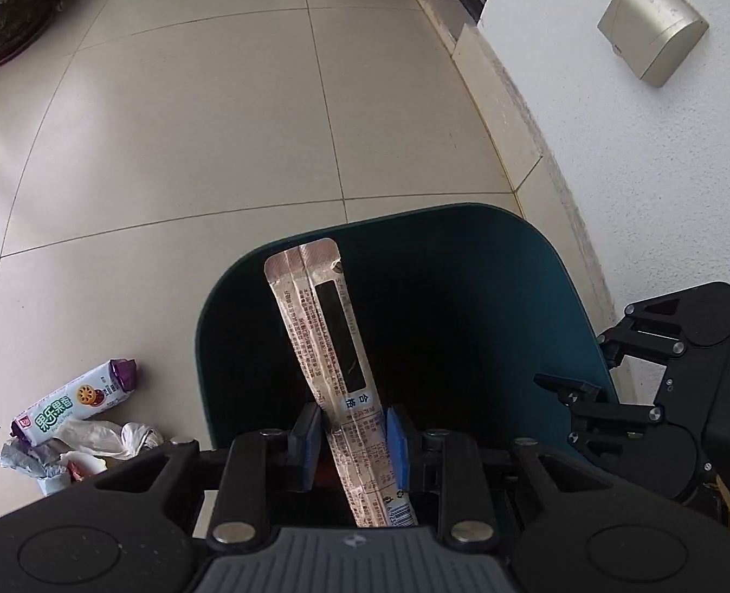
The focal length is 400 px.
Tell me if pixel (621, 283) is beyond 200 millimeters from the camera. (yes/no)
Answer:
yes
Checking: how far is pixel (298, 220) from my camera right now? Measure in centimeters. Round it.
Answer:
55
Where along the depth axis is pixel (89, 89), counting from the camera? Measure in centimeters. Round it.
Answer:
62
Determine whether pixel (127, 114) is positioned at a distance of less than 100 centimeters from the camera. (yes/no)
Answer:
yes
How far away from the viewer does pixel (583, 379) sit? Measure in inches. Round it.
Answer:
9
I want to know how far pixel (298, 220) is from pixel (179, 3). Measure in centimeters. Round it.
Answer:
77
